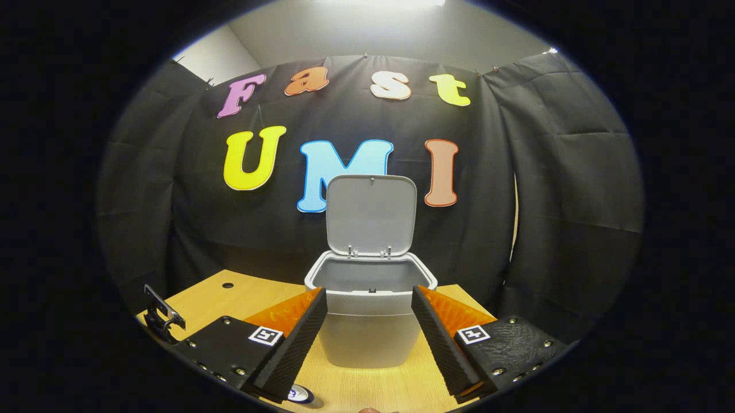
Q1. What depth does the camera see the surface at (398, 323) at? (in cm) Digits only.
A1. 22.1

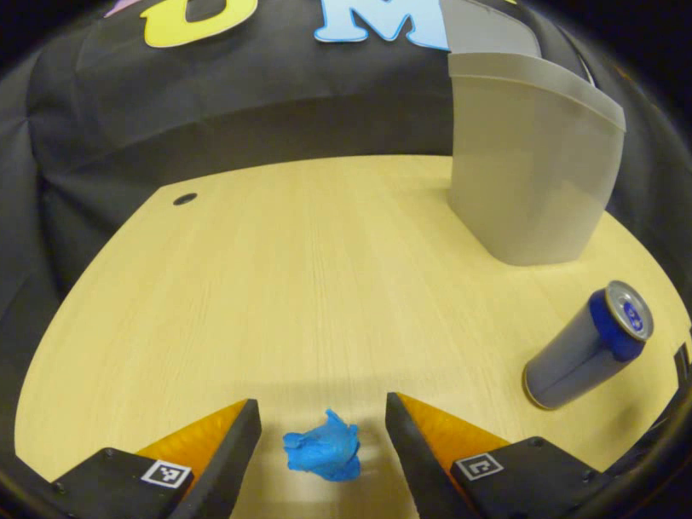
Q2. What depth does the camera see the surface at (253, 287) at? (in cm) Digits only.
A2. 29.2

